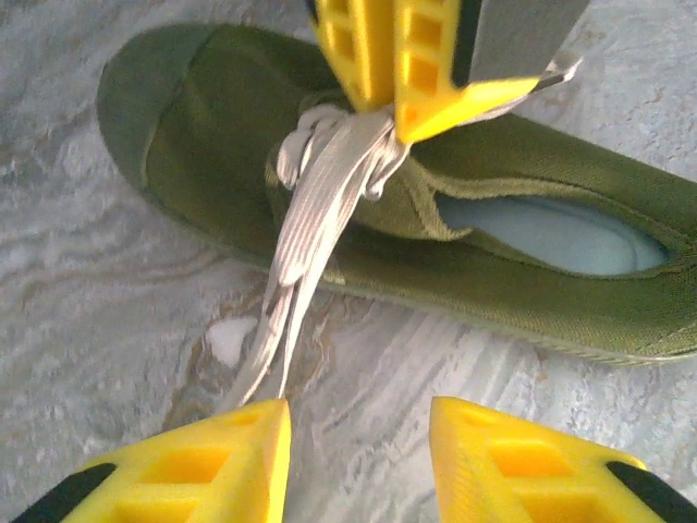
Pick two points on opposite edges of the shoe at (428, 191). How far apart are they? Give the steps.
Actual size ≈ 17.3 cm
Opposite edges: (176, 219), (653, 168)
Size in pixels = √((653 - 176)² + (219 - 168)²) = 480 px
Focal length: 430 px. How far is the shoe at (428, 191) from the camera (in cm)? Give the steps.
Depth = focal length × actual size / size in pixels = 430 × 17.3 / 480 = 15.5 cm
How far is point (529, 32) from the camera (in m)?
0.100
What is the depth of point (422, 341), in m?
0.175
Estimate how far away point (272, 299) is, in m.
0.149
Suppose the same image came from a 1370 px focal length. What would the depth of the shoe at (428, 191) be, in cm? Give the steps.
Depth = focal length × actual size / size in pixels = 1370 × 17.3 / 480 = 49.4 cm
